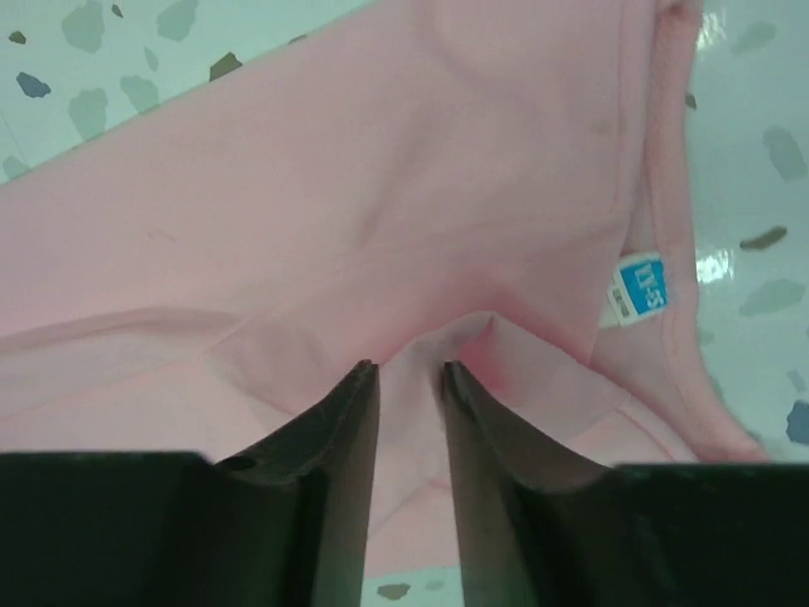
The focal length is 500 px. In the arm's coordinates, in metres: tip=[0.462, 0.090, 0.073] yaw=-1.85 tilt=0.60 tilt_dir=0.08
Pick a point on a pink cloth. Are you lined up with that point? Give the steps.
Pink cloth: pixel (417, 189)
Spot straight below the gripper: (436, 325)
Offset right in the picture ≈ -0.011 m
Offset up in the picture ≈ 0.049 m
Picture right, in the arm's axes = (cos(yaw), sin(yaw)) = (cos(-1.85), sin(-1.85)) = (-0.276, -0.961)
Picture up, in the arm's axes = (-sin(yaw), cos(yaw)) = (0.961, -0.276)
Move = offset right × picture right + offset up × picture up = -0.011 × (-0.276, -0.961) + 0.049 × (0.961, -0.276) = (0.050, -0.003) m
Goal = tip + move = (0.462, 0.090) + (0.050, -0.003) = (0.512, 0.087) m
Length of the move = √(0.050² + (-0.003)²) = 0.050 m
Lined up (within 0.02 m)? 0.050 ≥ 0.02, so no
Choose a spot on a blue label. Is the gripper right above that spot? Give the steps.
Blue label: pixel (645, 281)
Spot straight below the gripper: (436, 325)
Offset right in the picture ≈ 0.074 m
Offset up in the picture ≈ 0.017 m
Picture right, in the arm's axes = (cos(yaw), sin(yaw)) = (cos(-1.85), sin(-1.85)) = (-0.276, -0.961)
Picture up, in the arm's axes = (-sin(yaw), cos(yaw)) = (0.961, -0.276)
Move = offset right × picture right + offset up × picture up = 0.074 × (-0.276, -0.961) + 0.017 × (0.961, -0.276) = (-0.004, -0.076) m
Goal = tip + move = (0.462, 0.090) + (-0.004, -0.076) = (0.458, 0.014) m
Length of the move = √((-0.004)² + (-0.076)²) = 0.076 m
Lined up (within 0.02 m)? 0.076 ≥ 0.02, so no
